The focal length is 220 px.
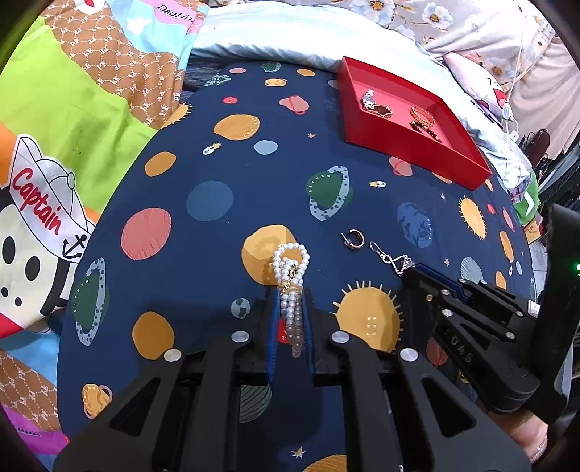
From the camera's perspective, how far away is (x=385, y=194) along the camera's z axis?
8.59 inches

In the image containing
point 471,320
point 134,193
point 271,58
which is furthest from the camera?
point 271,58

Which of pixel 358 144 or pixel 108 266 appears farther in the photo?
pixel 358 144

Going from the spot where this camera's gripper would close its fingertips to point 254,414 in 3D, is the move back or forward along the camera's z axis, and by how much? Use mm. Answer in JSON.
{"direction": "back", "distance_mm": 19}

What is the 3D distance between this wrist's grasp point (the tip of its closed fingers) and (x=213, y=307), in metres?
0.056

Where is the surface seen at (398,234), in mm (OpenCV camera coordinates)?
(105, -2, 199)

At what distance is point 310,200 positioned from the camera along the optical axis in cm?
19.5

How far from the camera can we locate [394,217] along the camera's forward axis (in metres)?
0.207

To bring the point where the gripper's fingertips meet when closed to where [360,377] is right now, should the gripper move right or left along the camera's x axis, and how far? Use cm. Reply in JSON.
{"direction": "right", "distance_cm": 2.2}

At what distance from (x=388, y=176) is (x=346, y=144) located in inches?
2.44

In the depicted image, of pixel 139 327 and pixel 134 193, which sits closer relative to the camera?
pixel 139 327

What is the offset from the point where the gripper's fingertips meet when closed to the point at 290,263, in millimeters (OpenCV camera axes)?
(0, -18, 6)

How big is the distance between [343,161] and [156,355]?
0.249m

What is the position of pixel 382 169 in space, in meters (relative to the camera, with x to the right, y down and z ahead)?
(0.108, -0.078, 0.236)

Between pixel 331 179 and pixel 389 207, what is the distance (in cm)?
6.7

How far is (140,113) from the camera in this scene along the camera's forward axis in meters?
0.235

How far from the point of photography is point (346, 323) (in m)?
0.153

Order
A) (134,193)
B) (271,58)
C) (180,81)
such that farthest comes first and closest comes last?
(271,58), (180,81), (134,193)

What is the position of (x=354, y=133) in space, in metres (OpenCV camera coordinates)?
(0.074, -0.118, 0.231)

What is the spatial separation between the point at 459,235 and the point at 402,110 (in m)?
0.266

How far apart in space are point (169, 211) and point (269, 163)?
10.4 cm

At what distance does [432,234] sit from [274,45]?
0.418m

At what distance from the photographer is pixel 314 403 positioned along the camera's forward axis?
12.2 cm

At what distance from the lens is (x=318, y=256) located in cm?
17.4

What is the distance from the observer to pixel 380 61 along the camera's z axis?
0.385m

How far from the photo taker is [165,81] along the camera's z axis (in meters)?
0.246

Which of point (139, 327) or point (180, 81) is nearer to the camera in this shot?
point (139, 327)
